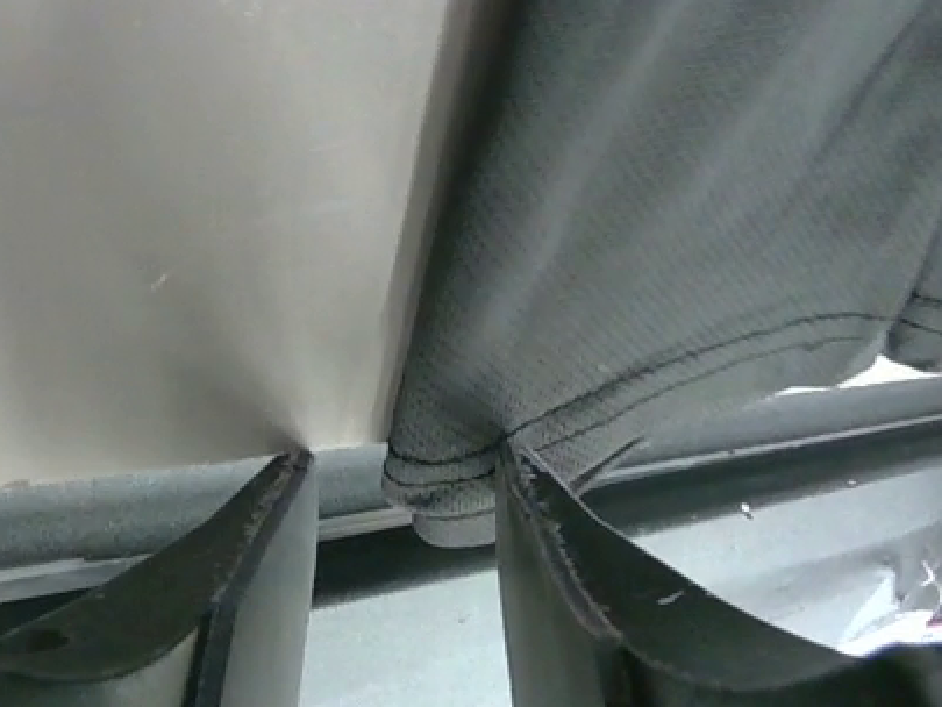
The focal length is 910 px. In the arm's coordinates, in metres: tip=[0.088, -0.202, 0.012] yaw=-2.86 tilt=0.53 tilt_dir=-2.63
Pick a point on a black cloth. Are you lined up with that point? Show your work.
Black cloth: at (798, 136)
Going straight down, the gripper lands at: (401, 462)
Error right in the picture: about 0.072 m
Error up in the picture: about 0.041 m
Picture right, in the arm's axes = (cos(yaw), sin(yaw)) = (cos(-2.86), sin(-2.86)) = (-0.961, -0.278)
Picture up, in the arm's axes = (-sin(yaw), cos(yaw)) = (0.278, -0.961)
Move = error right * picture right + error up * picture up = 0.072 * (-0.961, -0.278) + 0.041 * (0.278, -0.961) = (-0.058, -0.059) m
New position = tip + move = (0.088, -0.202) + (-0.058, -0.059) = (0.030, -0.261) m
Distance to move = sqrt((-0.058)^2 + (-0.059)^2) = 0.083 m
Lined up (within 0.02 m)? 0.083 >= 0.02, so no
